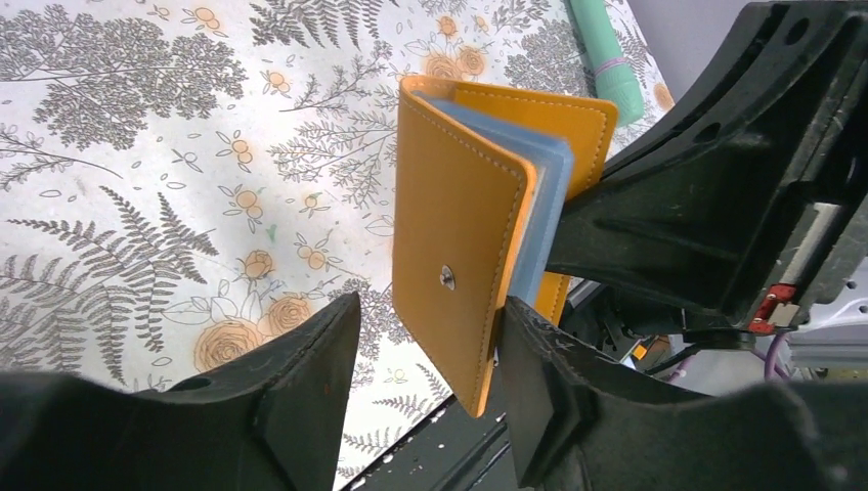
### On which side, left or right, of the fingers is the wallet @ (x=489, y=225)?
Should be right.

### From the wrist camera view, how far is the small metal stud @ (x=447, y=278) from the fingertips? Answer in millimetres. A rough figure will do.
Approximately 12 millimetres.

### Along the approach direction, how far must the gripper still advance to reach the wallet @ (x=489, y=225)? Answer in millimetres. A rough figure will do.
Approx. 6 millimetres.

